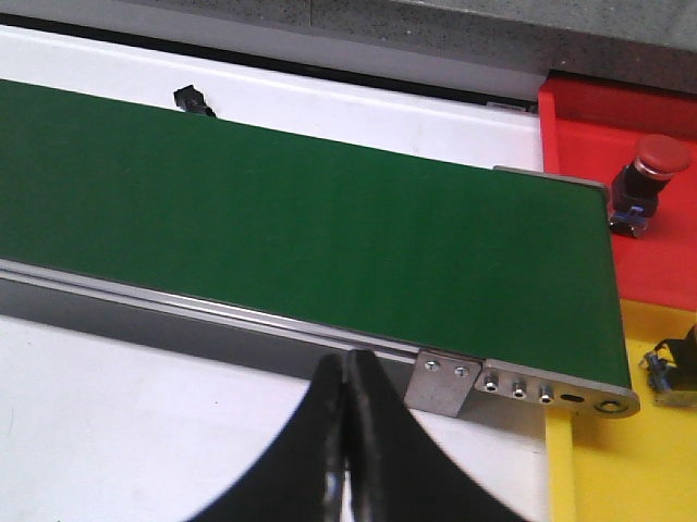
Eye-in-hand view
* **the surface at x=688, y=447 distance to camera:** 0.32 metres.
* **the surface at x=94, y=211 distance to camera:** 0.32 metres.
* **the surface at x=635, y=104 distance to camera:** 0.49 metres.
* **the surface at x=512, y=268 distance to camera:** 0.32 metres.
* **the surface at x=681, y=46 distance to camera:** 0.43 metres.
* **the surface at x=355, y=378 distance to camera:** 0.10 metres.
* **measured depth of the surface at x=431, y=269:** 0.31 metres.
